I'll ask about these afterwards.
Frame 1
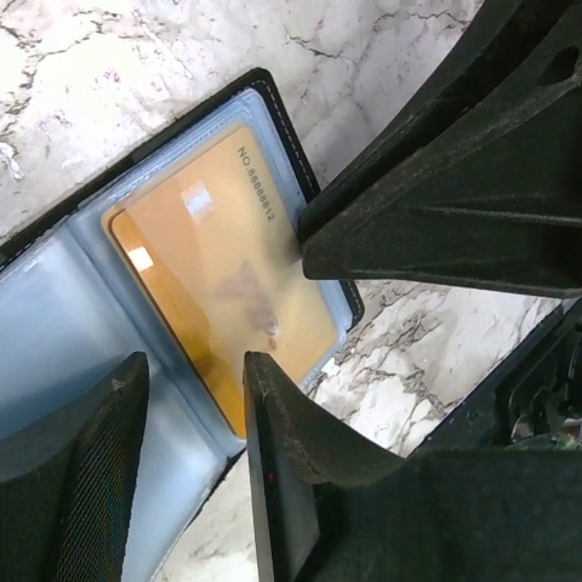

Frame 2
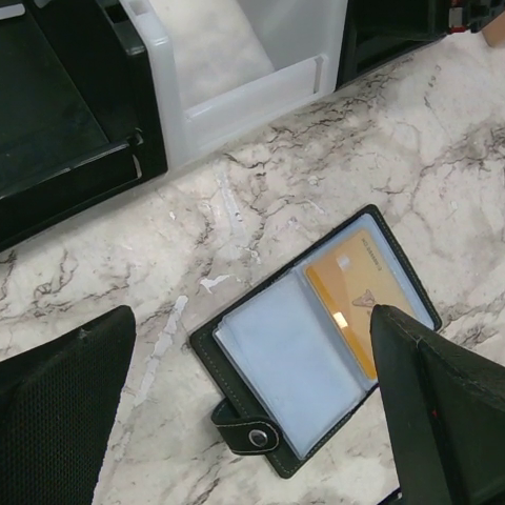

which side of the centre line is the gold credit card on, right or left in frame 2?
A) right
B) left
A
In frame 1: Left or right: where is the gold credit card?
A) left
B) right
A
